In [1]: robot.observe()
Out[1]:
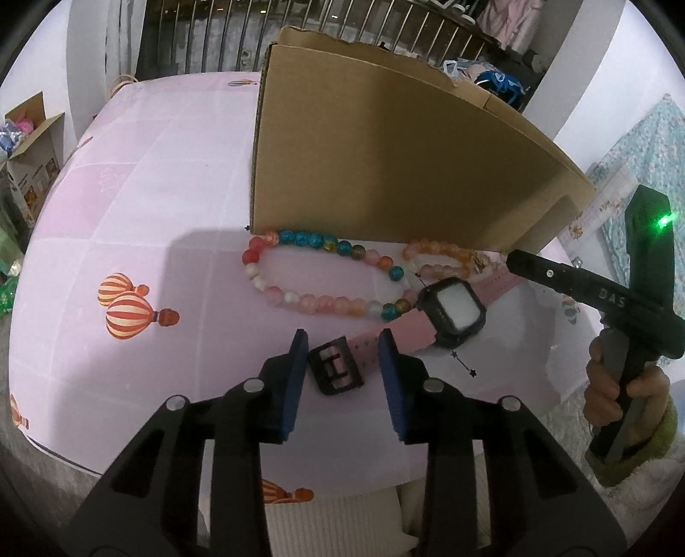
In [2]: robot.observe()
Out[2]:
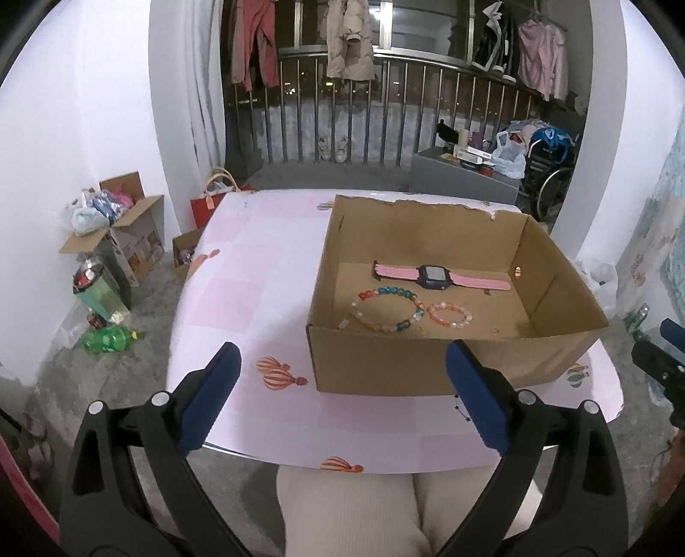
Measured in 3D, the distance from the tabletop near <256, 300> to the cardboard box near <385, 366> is 21.6 cm.
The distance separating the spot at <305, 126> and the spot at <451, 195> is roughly 153.5 cm.
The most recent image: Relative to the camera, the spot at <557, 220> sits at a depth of 113.8 cm.
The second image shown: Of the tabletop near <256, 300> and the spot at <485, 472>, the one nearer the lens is the spot at <485, 472>.
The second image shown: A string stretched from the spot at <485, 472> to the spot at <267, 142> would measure 255.7 cm.
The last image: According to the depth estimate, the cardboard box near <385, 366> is 20.1 cm from the camera.
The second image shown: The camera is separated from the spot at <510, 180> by 100.7 cm.
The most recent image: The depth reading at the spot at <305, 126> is 203.8 cm.
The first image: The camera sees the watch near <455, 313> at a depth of 14.8 cm.
